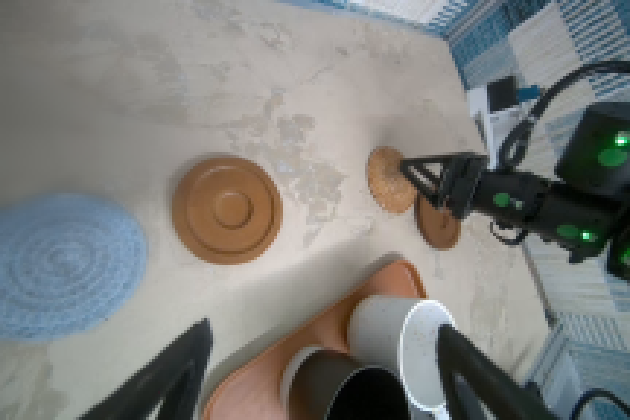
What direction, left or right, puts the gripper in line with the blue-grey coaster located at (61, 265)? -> That's left.
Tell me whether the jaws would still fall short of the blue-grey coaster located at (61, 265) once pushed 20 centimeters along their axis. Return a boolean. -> False
